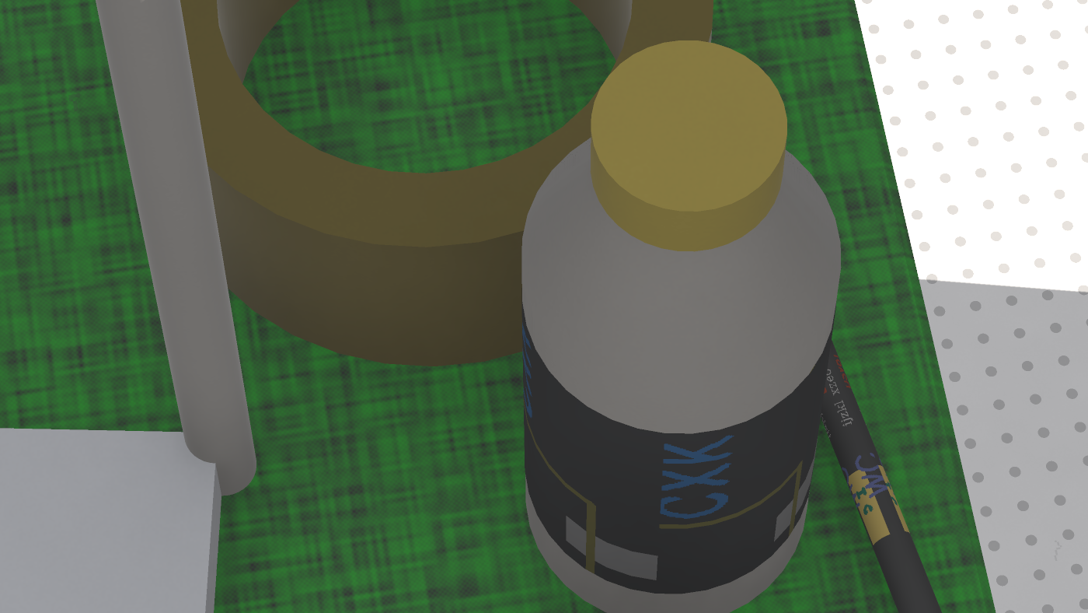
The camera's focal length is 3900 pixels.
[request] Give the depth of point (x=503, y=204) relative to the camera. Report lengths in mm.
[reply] ~691 millimeters
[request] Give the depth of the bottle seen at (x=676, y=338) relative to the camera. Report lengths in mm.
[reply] ~613 millimeters
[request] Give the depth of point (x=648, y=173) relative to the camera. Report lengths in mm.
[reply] ~591 millimeters
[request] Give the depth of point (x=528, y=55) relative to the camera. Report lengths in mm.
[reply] ~760 millimeters
